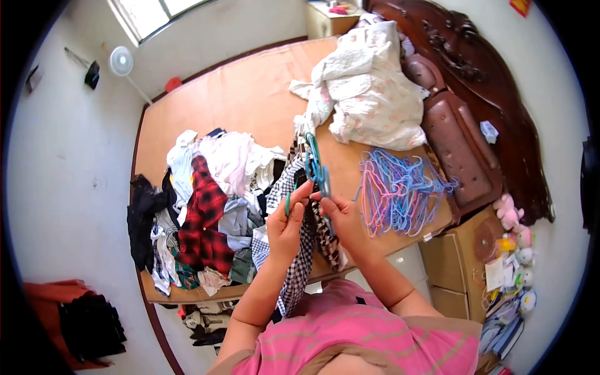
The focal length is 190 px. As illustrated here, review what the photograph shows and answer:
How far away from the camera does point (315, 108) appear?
1.07 metres

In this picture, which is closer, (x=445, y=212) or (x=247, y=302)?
(x=247, y=302)

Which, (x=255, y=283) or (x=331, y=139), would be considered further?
(x=331, y=139)

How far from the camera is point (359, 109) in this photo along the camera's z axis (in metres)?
0.89

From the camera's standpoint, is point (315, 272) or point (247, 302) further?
point (315, 272)

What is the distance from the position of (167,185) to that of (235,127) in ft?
1.86

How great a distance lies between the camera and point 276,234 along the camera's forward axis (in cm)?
29.6

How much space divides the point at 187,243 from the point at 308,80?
1206mm

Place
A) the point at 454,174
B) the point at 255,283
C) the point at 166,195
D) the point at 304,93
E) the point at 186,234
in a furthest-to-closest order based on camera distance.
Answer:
the point at 304,93 > the point at 166,195 > the point at 454,174 > the point at 186,234 > the point at 255,283

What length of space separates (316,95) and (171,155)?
1037 mm

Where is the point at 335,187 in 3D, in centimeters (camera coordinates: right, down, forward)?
(18.4, 1.2, 101.0)

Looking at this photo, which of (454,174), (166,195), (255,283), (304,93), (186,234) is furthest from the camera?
(304,93)

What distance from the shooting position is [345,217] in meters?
0.34

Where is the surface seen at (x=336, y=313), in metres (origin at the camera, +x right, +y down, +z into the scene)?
(0.066, 0.235, 0.293)

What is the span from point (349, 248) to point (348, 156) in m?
0.75

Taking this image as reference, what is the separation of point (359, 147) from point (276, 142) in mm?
458

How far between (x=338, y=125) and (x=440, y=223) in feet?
2.58

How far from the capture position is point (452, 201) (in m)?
0.84

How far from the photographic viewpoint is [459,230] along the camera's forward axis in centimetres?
72.5

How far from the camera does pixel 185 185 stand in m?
0.93

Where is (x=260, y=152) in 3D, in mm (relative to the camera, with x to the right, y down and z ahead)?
(-220, -178, 1021)

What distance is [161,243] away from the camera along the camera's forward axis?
86.0 centimetres

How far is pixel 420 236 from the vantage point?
84.3 centimetres
